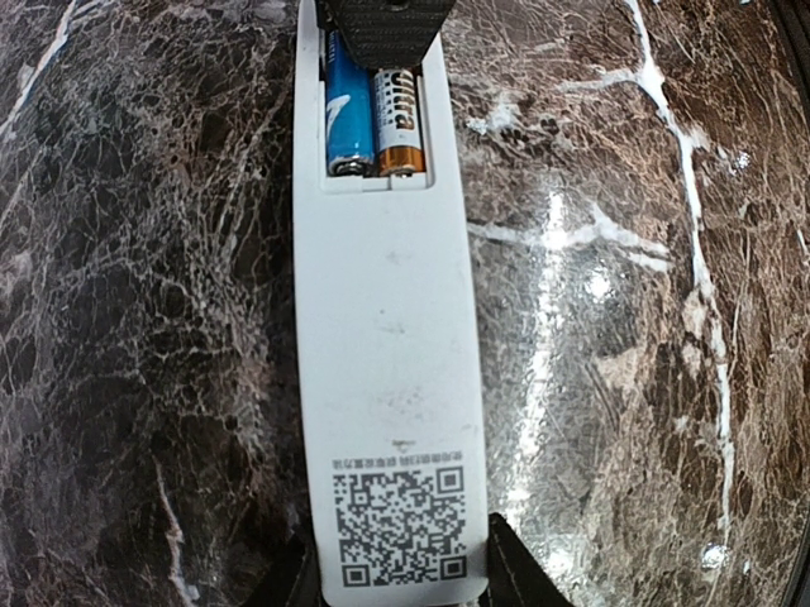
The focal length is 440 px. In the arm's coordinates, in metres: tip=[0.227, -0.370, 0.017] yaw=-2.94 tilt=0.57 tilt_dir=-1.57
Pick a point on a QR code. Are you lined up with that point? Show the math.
QR code: at (399, 525)
Spot straight below the gripper: (404, 535)
Offset right in the image: about -0.003 m
Offset up in the image: about 0.009 m
Image right, in the arm's axes = (cos(yaw), sin(yaw)) = (cos(-2.94), sin(-2.94)) = (-0.980, -0.200)
Image up, in the arm's axes = (-sin(yaw), cos(yaw)) = (0.200, -0.980)
Move = offset right * image right + offset up * image up = -0.003 * (-0.980, -0.200) + 0.009 * (0.200, -0.980) = (0.005, -0.008) m
New position = tip + move = (0.227, -0.370) + (0.005, -0.008) = (0.232, -0.378) m
Distance to move = sqrt(0.005^2 + (-0.008)^2) = 0.009 m
Lined up (within 0.02 m)? 0.009 < 0.02, so yes
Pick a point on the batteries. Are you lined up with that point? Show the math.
Batteries: at (344, 114)
Spot straight below the gripper: (404, 535)
Offset right in the image: about -0.014 m
Offset up in the image: about 0.094 m
Image right, in the arm's axes = (cos(yaw), sin(yaw)) = (cos(-2.94), sin(-2.94)) = (-0.980, -0.200)
Image up, in the arm's axes = (-sin(yaw), cos(yaw)) = (0.200, -0.980)
Move = offset right * image right + offset up * image up = -0.014 * (-0.980, -0.200) + 0.094 * (0.200, -0.980) = (0.033, -0.089) m
New position = tip + move = (0.227, -0.370) + (0.033, -0.089) = (0.260, -0.459) m
Distance to move = sqrt(0.033^2 + (-0.089)^2) = 0.095 m
Lined up (within 0.02 m)? 0.095 >= 0.02, so no
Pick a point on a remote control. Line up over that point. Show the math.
Remote control: at (386, 354)
Spot straight below the gripper: (404, 535)
Offset right in the image: about -0.005 m
Offset up in the image: about 0.043 m
Image right, in the arm's axes = (cos(yaw), sin(yaw)) = (cos(-2.94), sin(-2.94)) = (-0.980, -0.200)
Image up, in the arm's axes = (-sin(yaw), cos(yaw)) = (0.200, -0.980)
Move = offset right * image right + offset up * image up = -0.005 * (-0.980, -0.200) + 0.043 * (0.200, -0.980) = (0.013, -0.041) m
New position = tip + move = (0.227, -0.370) + (0.013, -0.041) = (0.240, -0.411) m
Distance to move = sqrt(0.013^2 + (-0.041)^2) = 0.043 m
Lined up to begin with (within 0.02 m)? 0.043 >= 0.02, so no
